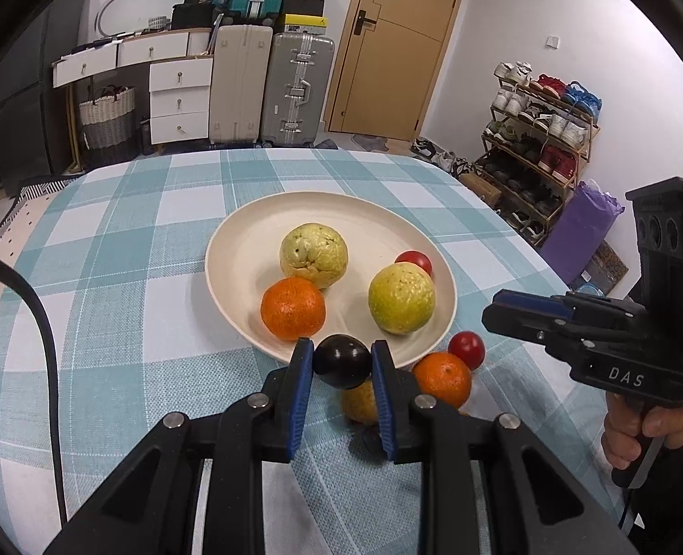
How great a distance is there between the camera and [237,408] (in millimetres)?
76

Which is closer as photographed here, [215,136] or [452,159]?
[215,136]

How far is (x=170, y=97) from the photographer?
1047mm

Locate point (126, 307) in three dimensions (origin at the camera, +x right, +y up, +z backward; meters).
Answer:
(-0.164, -0.023, -0.167)

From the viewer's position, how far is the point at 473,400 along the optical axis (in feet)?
0.577

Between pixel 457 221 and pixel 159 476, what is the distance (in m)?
0.406

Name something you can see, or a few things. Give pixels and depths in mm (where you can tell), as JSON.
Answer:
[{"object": "red tomato", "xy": [416, 261]}, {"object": "shoe rack", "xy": [541, 139], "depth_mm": 1208}, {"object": "yellowish-brown fruit", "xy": [359, 401], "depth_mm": 140}, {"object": "checked tablecloth", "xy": [120, 272], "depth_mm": 187}, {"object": "cream plate", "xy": [240, 243], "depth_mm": 227}, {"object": "dark round fruit", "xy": [341, 361], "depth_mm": 114}]

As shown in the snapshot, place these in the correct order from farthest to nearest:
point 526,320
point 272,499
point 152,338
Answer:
point 152,338 > point 526,320 > point 272,499

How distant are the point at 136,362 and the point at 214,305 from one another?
0.239ft

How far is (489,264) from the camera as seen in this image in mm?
307

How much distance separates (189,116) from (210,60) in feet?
1.099

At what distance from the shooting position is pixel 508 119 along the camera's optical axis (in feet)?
4.573

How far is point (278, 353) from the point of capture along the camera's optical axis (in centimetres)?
15.1

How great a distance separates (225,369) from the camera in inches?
6.27

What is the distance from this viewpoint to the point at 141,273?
192 millimetres

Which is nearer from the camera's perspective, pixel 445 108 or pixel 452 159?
pixel 452 159

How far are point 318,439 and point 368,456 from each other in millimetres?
31

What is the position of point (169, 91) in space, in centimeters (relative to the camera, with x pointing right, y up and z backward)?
(-90.5, 97.2, -102.2)
